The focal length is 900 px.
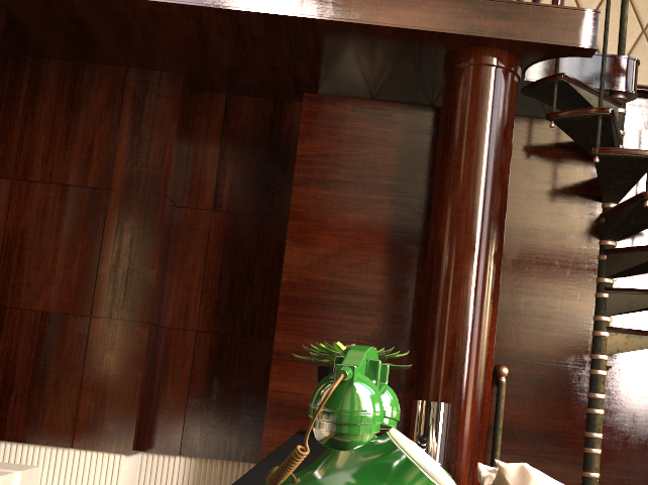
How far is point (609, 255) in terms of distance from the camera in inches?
151

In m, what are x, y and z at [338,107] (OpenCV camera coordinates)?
(0.07, -0.60, 4.02)

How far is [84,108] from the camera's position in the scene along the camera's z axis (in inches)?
172

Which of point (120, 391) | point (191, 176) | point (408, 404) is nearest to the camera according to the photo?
point (408, 404)

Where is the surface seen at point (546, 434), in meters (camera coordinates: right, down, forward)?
(0.95, 0.82, 3.76)

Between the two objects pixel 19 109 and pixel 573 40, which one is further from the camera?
pixel 19 109

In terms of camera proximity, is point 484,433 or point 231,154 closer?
point 484,433

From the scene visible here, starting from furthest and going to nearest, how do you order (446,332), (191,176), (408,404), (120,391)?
(191,176), (120,391), (408,404), (446,332)

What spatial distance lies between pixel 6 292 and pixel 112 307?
0.50 meters

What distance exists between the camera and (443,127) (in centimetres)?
369

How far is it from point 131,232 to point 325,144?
1.03 m

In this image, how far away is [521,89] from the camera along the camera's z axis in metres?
3.95

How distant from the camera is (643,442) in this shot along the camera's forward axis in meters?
3.74

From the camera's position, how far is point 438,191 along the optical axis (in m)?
3.64

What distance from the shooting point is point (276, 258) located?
4.47m

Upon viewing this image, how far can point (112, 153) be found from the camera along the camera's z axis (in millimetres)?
4330

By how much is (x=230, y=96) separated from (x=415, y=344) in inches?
65.5

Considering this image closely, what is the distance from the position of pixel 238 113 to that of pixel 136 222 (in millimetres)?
794

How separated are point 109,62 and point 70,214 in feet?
2.48

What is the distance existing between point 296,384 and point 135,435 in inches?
34.0

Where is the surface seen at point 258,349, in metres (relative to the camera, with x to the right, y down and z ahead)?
(-0.32, 0.53, 4.40)

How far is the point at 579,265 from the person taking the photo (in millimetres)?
3875
